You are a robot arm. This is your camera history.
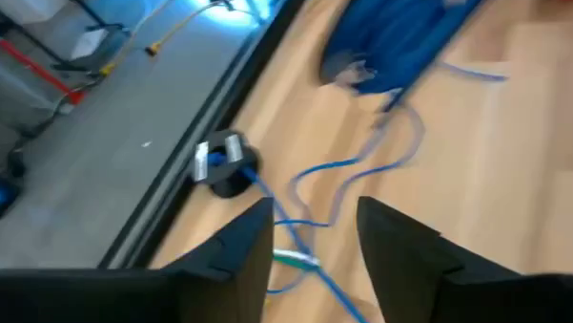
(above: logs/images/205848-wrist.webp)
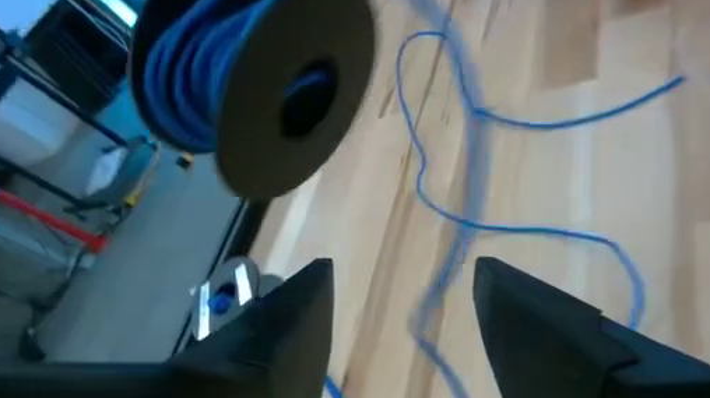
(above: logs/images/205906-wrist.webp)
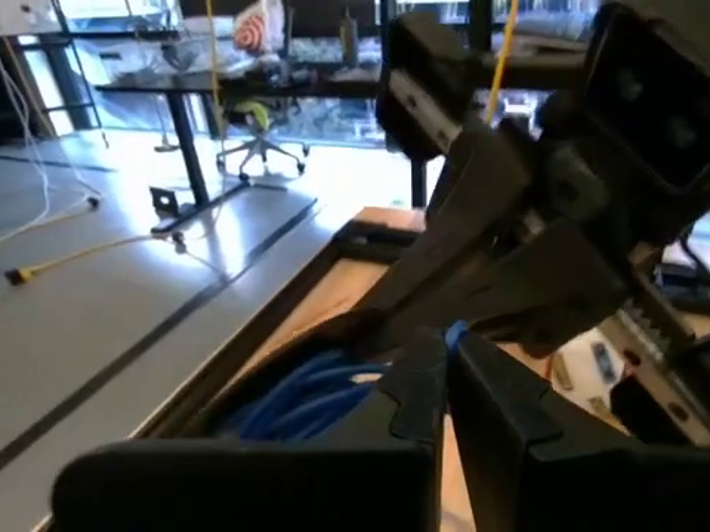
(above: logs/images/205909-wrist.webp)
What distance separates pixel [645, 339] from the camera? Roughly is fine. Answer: approximately 14 cm
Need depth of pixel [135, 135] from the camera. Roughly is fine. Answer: approximately 429 cm
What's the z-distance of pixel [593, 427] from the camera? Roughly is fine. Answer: approximately 6 cm
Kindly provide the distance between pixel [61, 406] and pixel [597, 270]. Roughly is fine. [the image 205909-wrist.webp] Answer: approximately 191 cm
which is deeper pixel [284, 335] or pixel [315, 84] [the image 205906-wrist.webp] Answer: pixel [315, 84]
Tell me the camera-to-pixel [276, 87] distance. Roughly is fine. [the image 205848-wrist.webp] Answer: approximately 39 cm
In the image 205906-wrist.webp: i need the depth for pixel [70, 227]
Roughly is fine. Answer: approximately 268 cm
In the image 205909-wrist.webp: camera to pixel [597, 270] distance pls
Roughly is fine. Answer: approximately 13 cm
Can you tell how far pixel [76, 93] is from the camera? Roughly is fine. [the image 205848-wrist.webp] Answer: approximately 257 cm
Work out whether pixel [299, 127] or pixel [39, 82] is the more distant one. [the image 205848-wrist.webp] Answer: pixel [39, 82]
